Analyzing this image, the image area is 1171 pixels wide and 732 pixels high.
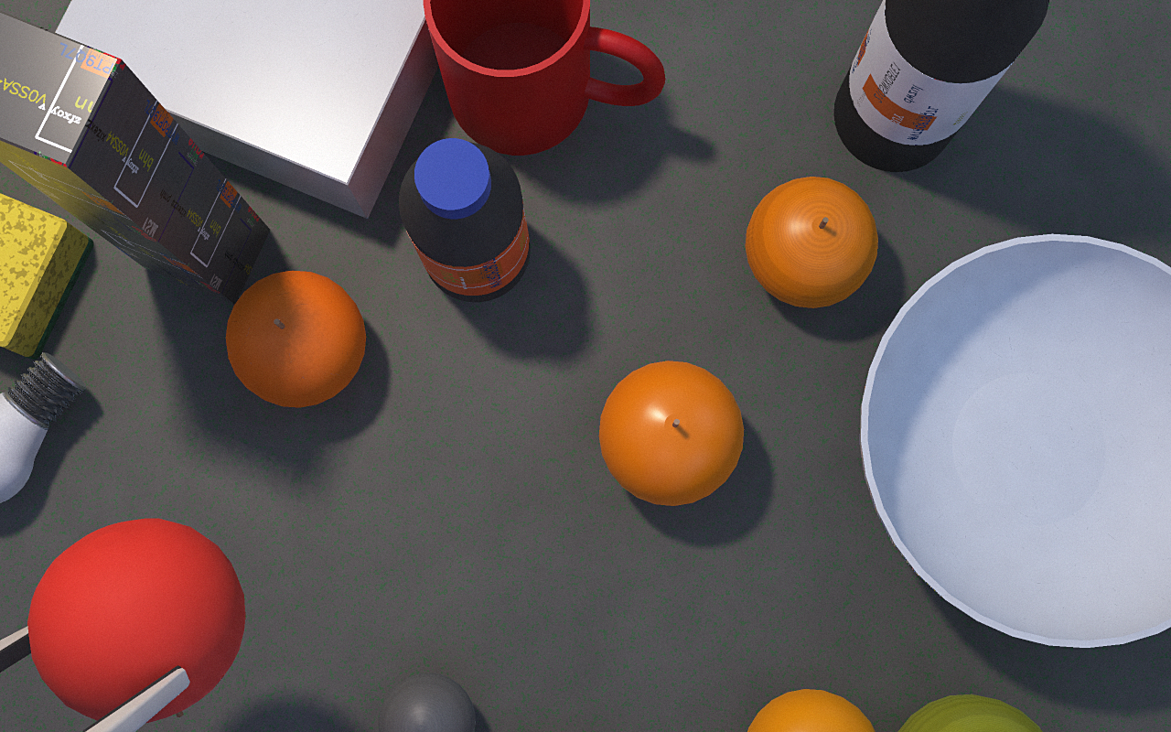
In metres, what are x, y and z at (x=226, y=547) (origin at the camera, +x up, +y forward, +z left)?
(-0.085, 0.622, 0.169)

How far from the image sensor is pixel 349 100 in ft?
1.97

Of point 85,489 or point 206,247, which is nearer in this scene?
point 206,247

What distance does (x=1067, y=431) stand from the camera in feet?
2.06

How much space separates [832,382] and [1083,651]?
169 mm

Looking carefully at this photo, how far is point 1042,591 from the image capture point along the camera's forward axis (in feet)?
1.97

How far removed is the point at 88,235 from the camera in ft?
2.13

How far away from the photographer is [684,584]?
61.9cm

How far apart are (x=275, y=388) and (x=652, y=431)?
6.64 inches

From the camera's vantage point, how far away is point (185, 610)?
1.477 ft

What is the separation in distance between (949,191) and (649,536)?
0.23 metres

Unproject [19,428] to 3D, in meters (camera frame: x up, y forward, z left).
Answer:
(-0.028, 0.597, 0.255)

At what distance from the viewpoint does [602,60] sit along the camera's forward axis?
66.3 centimetres

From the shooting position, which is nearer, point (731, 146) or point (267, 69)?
point (267, 69)

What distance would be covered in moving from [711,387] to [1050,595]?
0.598 ft

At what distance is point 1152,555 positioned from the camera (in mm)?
600

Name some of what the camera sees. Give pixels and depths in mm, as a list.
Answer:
- bottle [466, 220]: 544 mm
- bowl [1032, 438]: 626 mm
